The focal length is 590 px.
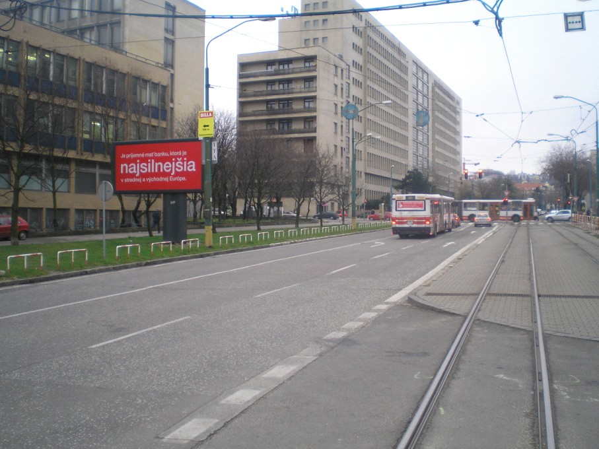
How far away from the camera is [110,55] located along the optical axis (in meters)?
46.5

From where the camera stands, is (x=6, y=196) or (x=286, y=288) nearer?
(x=286, y=288)

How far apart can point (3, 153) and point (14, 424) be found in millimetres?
32748

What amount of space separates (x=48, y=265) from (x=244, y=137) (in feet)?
116

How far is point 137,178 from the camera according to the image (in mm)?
29469

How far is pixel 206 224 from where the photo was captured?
1038 inches

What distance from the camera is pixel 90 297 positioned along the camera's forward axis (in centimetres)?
1307

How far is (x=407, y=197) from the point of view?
3650 cm

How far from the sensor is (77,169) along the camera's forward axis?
147 ft

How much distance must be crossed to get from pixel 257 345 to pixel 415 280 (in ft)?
27.9

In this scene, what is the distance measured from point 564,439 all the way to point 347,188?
6515 cm

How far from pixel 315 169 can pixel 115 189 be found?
89.6ft

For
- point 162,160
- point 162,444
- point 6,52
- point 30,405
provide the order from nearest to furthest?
point 162,444 → point 30,405 → point 162,160 → point 6,52

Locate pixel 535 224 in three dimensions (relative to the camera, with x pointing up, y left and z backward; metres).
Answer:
(-0.04, -26.71, -67.12)

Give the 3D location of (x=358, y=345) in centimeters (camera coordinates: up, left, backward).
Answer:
(-165, -81, -812)

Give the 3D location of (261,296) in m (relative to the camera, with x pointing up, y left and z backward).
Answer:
(-1.57, 0.82, -13.01)

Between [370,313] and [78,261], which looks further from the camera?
[78,261]

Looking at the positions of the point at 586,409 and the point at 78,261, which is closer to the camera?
the point at 586,409

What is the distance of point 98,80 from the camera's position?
42.8 metres

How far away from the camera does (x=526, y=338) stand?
27.6ft

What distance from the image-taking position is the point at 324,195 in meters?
61.7

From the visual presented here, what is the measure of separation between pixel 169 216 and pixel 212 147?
159 inches

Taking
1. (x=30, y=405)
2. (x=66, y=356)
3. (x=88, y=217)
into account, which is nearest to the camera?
(x=30, y=405)
